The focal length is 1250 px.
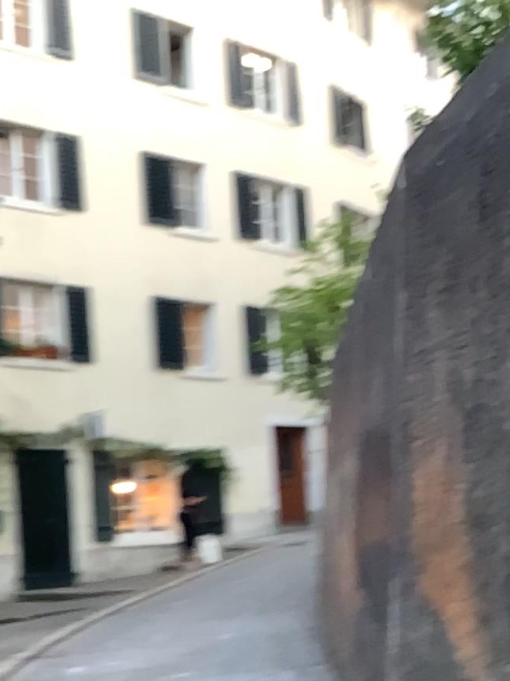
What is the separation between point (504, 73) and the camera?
14.1ft

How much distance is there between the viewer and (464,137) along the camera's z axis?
183 inches

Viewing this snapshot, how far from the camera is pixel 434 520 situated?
4541 mm

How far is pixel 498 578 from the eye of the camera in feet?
13.0

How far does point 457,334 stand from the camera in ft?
14.5
